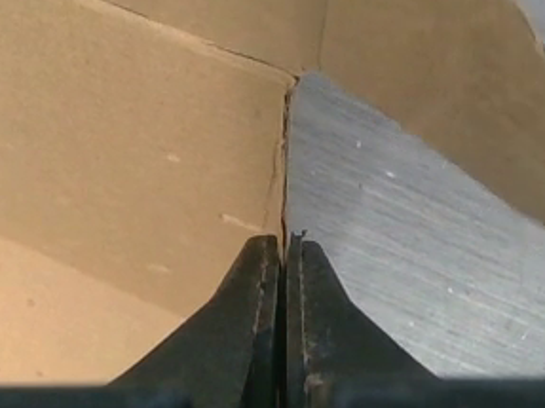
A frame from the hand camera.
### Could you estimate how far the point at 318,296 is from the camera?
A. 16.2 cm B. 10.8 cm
B

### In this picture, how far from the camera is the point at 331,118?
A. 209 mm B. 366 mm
B

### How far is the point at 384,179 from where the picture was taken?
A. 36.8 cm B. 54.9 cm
A

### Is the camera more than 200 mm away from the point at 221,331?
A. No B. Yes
A

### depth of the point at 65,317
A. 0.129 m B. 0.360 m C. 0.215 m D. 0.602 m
B

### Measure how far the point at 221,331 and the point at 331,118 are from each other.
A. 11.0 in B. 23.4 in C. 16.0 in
A

